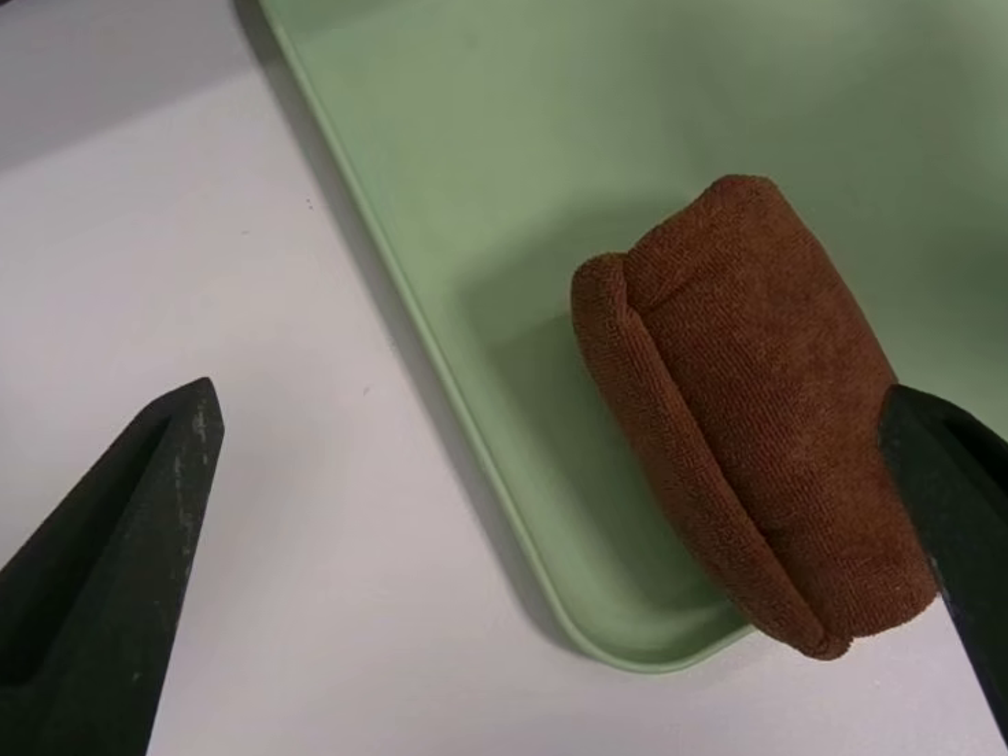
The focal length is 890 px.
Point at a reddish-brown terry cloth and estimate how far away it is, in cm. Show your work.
Pixel: (730, 349)
Opposite edges: (662, 223), (878, 630)
Apparent size = sqrt((878 - 662)**2 + (630 - 223)**2) = 461 px
Real size ~ 12.0 cm
Depth = focal length * real size / apparent size = 890 * 12.0 / 461 = 23.2 cm
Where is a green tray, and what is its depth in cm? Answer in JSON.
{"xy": [546, 81], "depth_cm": 29.1}
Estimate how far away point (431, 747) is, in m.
0.269
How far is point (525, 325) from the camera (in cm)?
28.3
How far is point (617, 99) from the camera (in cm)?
29.4
